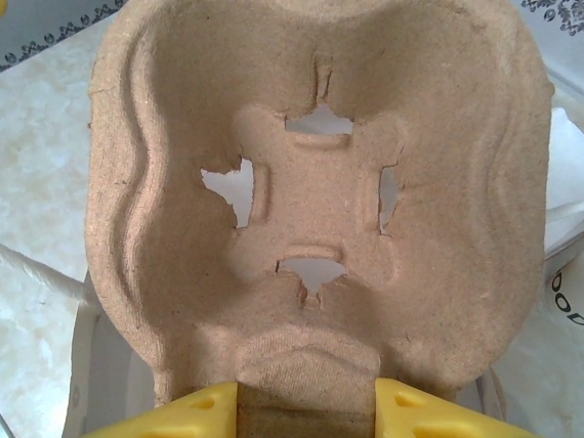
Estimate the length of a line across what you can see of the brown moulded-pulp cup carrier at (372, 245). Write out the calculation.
Actual size ≈ 10.1 cm
Edge pixels: (86, 245), (543, 245)
Apparent size = 543 - 86 = 457 px
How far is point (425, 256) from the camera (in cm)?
11.0
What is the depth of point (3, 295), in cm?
38.8
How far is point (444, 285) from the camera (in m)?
0.10
